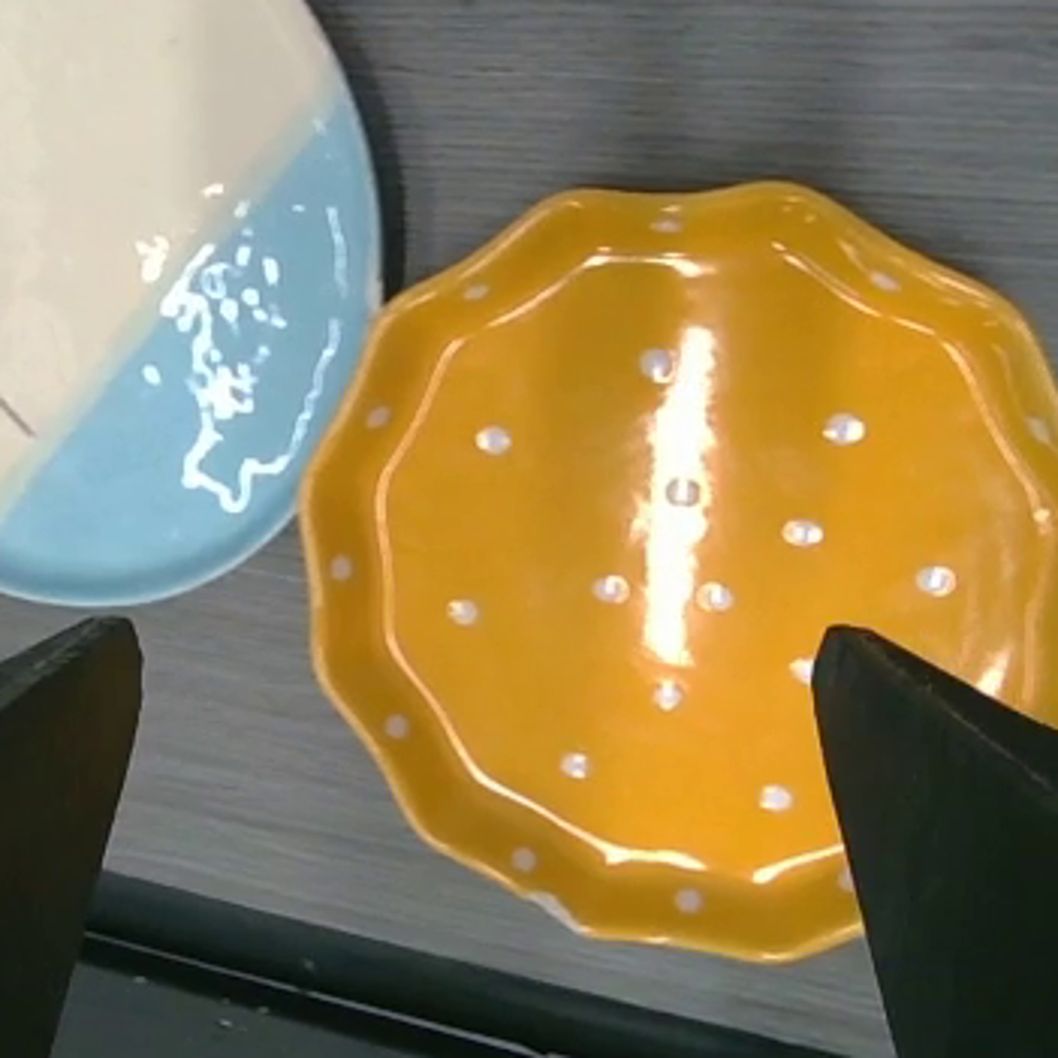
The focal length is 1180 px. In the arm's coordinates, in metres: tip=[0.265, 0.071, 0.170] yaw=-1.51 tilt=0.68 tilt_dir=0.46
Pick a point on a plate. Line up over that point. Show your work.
Plate: pixel (679, 435)
Where the gripper would land: (660, 424)
Gap right in the picture ≈ 0.005 m
Gap up in the picture ≈ -0.002 m
Picture right, in the arm's axes = (cos(yaw), sin(yaw)) = (cos(-1.51), sin(-1.51)) = (0.061, -0.998)
Picture up, in the arm's axes = (-sin(yaw), cos(yaw)) = (0.998, 0.061)
Move = gap right × picture right + gap up × picture up = 0.005 × (0.061, -0.998) + (-0.002) × (0.998, 0.061) = (-0.002, -0.005) m
New position = tip + move = (0.265, 0.071) + (-0.002, -0.005) = (0.263, 0.066) m
Distance to move = √((-0.002)² + (-0.005)²) = 0.005 m
Lined up to begin with (within 0.02 m)? 0.005 < 0.02, so yes
